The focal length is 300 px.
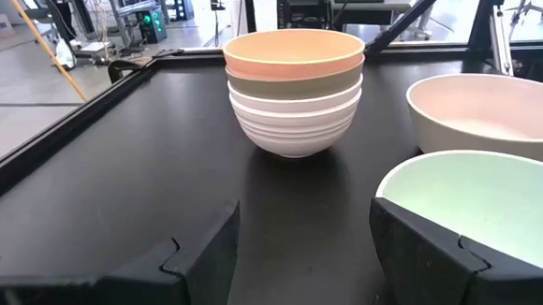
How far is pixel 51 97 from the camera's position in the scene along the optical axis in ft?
10.312

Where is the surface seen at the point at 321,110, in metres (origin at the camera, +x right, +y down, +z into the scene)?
(0.049, -0.041, 0.297)

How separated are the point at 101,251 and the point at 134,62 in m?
0.517

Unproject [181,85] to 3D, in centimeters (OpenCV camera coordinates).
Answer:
(-18.2, -13.5, 61.9)

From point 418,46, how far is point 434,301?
0.769 m

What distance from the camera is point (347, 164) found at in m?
0.357

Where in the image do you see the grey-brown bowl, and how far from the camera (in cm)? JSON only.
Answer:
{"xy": [295, 83], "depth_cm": 28.0}

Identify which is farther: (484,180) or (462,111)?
(462,111)

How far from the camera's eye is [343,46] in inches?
13.75

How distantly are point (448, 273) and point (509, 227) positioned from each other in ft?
0.786

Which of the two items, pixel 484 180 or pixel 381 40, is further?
pixel 381 40

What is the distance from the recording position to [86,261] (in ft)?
0.870

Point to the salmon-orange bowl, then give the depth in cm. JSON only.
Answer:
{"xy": [293, 47], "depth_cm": 38.9}

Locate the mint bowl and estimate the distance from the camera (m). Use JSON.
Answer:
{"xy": [483, 205], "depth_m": 0.244}

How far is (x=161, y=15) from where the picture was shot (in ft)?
16.716

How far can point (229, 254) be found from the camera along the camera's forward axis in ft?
0.297

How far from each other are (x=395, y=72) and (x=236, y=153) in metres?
0.396

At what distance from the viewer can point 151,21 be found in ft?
15.937

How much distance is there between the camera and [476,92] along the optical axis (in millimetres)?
379
